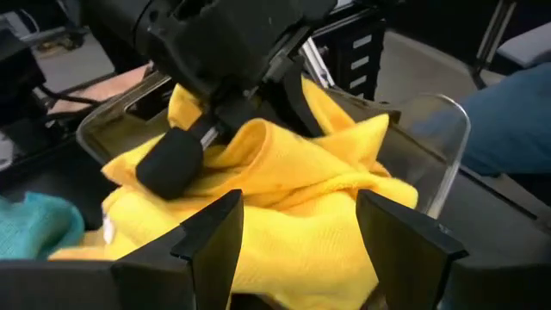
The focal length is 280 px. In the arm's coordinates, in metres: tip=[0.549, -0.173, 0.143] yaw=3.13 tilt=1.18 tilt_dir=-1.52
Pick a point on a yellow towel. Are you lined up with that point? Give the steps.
Yellow towel: pixel (299, 176)
Going straight down, the gripper lands at: (310, 256)
Gap right in the picture ≈ -0.002 m
Gap up in the picture ≈ 0.041 m
Picture right, in the arm's axes = (cos(yaw), sin(yaw)) = (cos(3.13), sin(3.13)) = (-1.000, 0.012)
Picture up, in the arm's axes = (-sin(yaw), cos(yaw)) = (-0.012, -1.000)
Move = gap right · picture right + gap up · picture up = -0.002 · (-1.000, 0.012) + 0.041 · (-0.012, -1.000) = (0.002, -0.041) m
Target = tip + move = (0.549, -0.173) + (0.002, -0.041) = (0.551, -0.214) m
Length of the move = √(0.002² + (-0.041)²) = 0.041 m
Lined up (within 0.02 m)? 0.041 ≥ 0.02, so no
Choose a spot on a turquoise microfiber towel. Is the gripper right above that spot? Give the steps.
Turquoise microfiber towel: pixel (40, 220)
Going straight down, the gripper lands at: (310, 256)
Gap right in the picture ≈ -0.224 m
Gap up in the picture ≈ 0.065 m
Picture right, in the arm's axes = (cos(yaw), sin(yaw)) = (cos(3.13), sin(3.13)) = (-1.000, 0.012)
Picture up, in the arm's axes = (-sin(yaw), cos(yaw)) = (-0.012, -1.000)
Move = gap right · picture right + gap up · picture up = -0.224 · (-1.000, 0.012) + 0.065 · (-0.012, -1.000) = (0.223, -0.068) m
Target = tip + move = (0.549, -0.173) + (0.223, -0.068) = (0.772, -0.241) m
Length of the move = √(0.223² + (-0.068)²) = 0.233 m
Lined up (within 0.02 m)? 0.233 ≥ 0.02, so no
